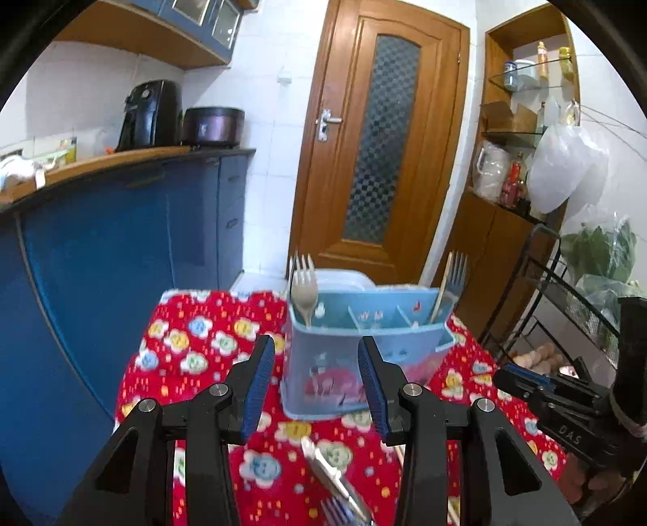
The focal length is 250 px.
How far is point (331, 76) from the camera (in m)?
1.006
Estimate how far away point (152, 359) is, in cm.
27.9
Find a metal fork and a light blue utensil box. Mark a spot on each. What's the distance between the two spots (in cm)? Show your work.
Metal fork: at (304, 293), depth: about 23.2 cm
Light blue utensil box: at (322, 386), depth: about 22.6 cm
Difference in the image plane: about 9.2 cm
Depth difference = 23.2 - 22.6 = 0.6 cm
Distance = sqrt(difference in the image plane^2 + depth difference^2) = sqrt(9.2^2 + 0.6^2) = 9.2 cm
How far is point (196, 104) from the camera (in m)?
1.088
